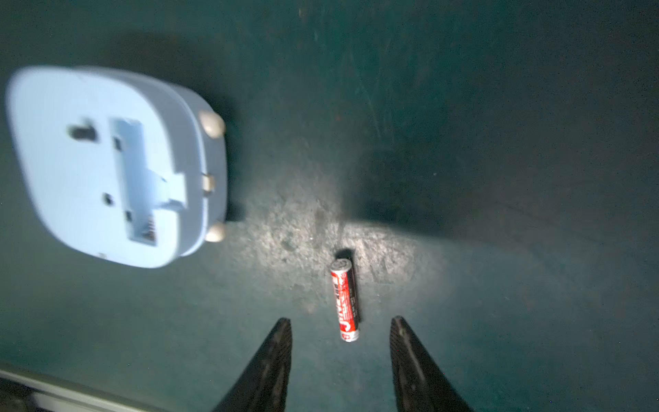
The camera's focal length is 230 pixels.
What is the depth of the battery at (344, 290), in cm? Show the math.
True size: about 5.1 cm
Opposite edges: (339, 259), (353, 341)
Size in pixels = sqrt((353 - 339)^2 + (341 - 259)^2) = 83 px
Depth = focal length * true size / size in pixels = 230 * 5.1 / 83 = 14.1 cm
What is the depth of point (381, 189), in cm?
13.3
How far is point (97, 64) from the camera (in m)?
0.143
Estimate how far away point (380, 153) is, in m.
0.127
